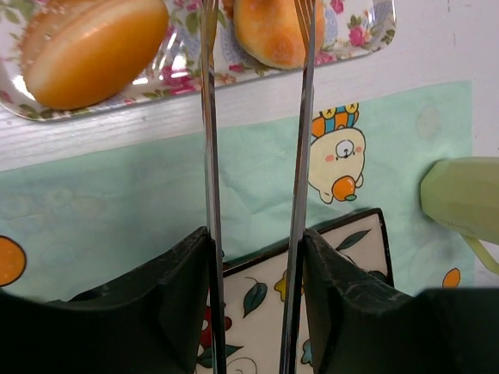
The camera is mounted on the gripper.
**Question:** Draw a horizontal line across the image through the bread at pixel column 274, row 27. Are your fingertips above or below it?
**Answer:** Below

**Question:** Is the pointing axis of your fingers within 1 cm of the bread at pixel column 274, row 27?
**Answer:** No

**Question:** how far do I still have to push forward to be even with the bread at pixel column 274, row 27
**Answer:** About 140 mm

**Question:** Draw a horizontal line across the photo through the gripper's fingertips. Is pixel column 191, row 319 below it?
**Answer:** Yes

